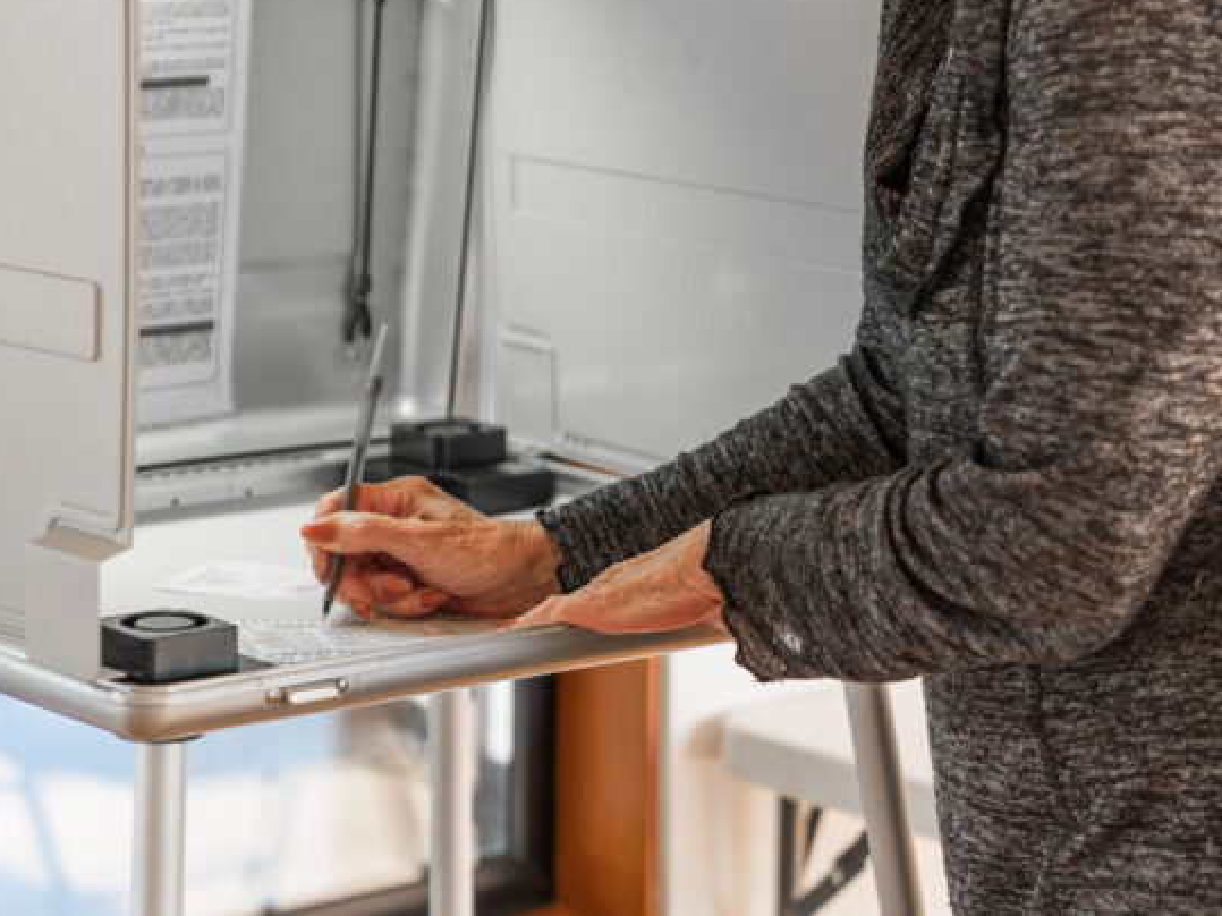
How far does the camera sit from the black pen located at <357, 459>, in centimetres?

~155.9 centimetres

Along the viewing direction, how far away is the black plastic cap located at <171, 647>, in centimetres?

~138.3 centimetres

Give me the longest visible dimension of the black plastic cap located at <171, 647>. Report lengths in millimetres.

~58 millimetres

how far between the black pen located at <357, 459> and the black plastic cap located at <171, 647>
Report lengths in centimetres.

~20.6 centimetres

